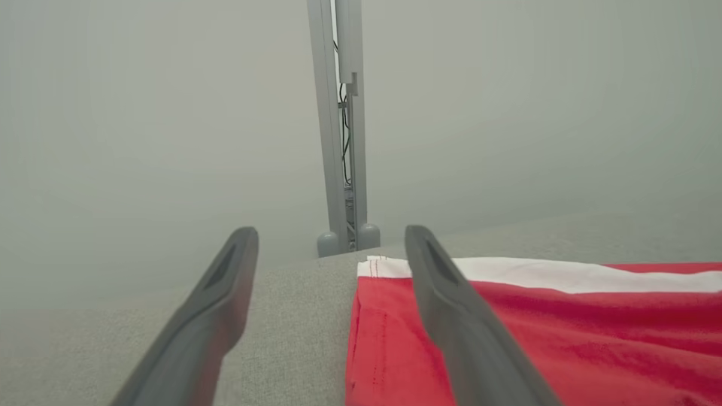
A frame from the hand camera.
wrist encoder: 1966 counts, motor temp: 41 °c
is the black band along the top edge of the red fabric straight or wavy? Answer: the band along the top of the red fabric is white, not black, and it's a bit wavy.
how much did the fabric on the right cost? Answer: can't tell that from a photo
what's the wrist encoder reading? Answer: 1966 counts
distance camera the pale metal post @ (349, 34)
No need to be exact. Spell it out. Answer: Fifty-eight centimetres.
Which of the two, point (170, 201) or point (535, 113), is further from the camera? Answer: Point (535, 113).
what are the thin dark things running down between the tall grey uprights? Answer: cables, by the look of it
